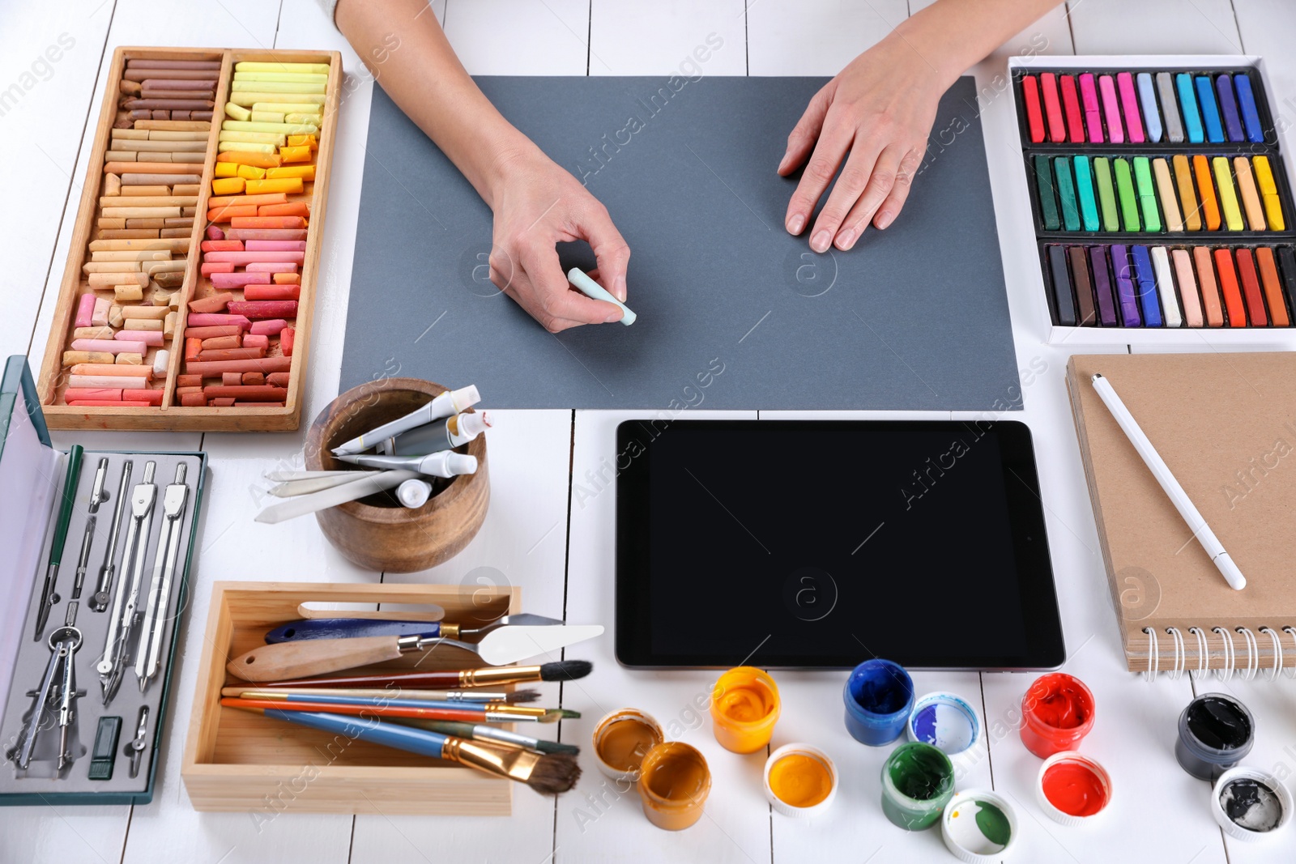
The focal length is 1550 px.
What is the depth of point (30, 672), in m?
0.85
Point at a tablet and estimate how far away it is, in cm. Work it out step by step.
Pixel: (833, 544)
Edges: (620, 537), (1047, 556)
Size in the image = √((1047 - 620)² + (556 - 537)²) = 427 px
Real size ≈ 24.9 cm
Distance from the camera = focal length × real size / size in the image = 1550 × 24.9 / 427 = 90.4 cm
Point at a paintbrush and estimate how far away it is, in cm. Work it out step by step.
Pixel: (402, 708)
Edges: (220, 701), (568, 717)
Size in the image = √((568 - 220)² + (717 - 701)²) = 348 px
Real size ≈ 18.4 cm
Distance from the camera = focal length × real size / size in the image = 1550 × 18.4 / 348 = 82.0 cm
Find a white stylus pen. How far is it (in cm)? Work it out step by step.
Pixel: (1170, 483)
Edges: (1094, 377), (1242, 587)
Size in the image = √((1242 - 1094)² + (587 - 377)²) = 257 px
Real size ≈ 15.2 cm
Distance from the camera = focal length × real size / size in the image = 1550 × 15.2 / 257 = 91.7 cm
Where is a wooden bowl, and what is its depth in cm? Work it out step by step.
Pixel: (381, 511)
Edges: (347, 391), (436, 565)
Size in the image = √((436 - 347)² + (565 - 391)²) = 195 px
Real size ≈ 10.7 cm
Distance from the camera = focal length × real size / size in the image = 1550 × 10.7 / 195 = 85.1 cm
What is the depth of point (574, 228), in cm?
98.3
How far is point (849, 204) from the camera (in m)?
1.02
